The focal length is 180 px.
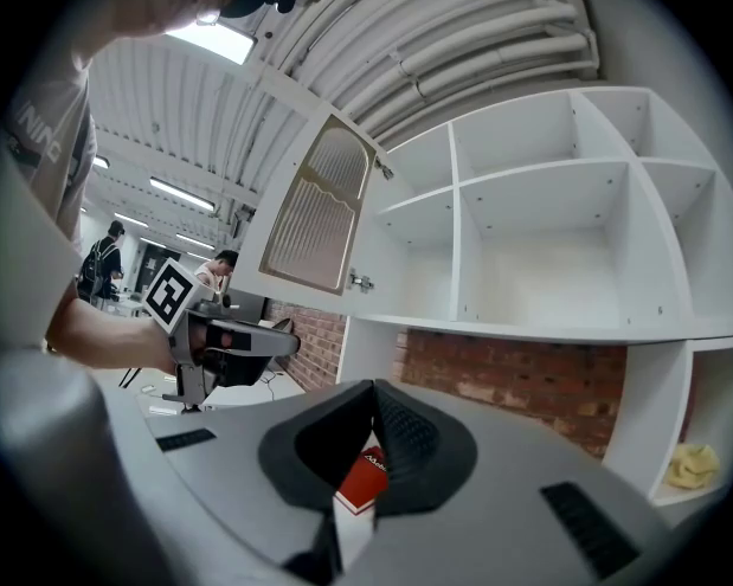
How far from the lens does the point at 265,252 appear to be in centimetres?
33.5

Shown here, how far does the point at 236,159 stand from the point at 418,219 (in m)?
2.67

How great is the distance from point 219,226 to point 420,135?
4643mm

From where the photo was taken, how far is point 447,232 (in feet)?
1.73

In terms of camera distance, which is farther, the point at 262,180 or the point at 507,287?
the point at 262,180

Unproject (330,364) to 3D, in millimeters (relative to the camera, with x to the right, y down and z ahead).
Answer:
(-206, 410, 984)

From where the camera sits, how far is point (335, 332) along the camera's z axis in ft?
3.37

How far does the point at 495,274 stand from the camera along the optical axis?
1.493 ft

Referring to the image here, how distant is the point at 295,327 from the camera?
1.43 m

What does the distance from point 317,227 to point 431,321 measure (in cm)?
33.6

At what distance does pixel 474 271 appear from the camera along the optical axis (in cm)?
38.4

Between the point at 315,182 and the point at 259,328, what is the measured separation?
39.6 centimetres

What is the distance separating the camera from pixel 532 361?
1.203 ft

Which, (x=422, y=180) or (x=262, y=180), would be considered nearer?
(x=422, y=180)

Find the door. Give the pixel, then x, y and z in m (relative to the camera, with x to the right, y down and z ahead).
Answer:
(317,207), at (-0.123, -0.214, 0.417)

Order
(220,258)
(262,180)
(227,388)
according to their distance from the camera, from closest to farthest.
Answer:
(227,388) → (220,258) → (262,180)

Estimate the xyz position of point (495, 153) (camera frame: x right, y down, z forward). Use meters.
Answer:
(0.446, -0.489, 0.441)

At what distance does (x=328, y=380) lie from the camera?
38.01 inches
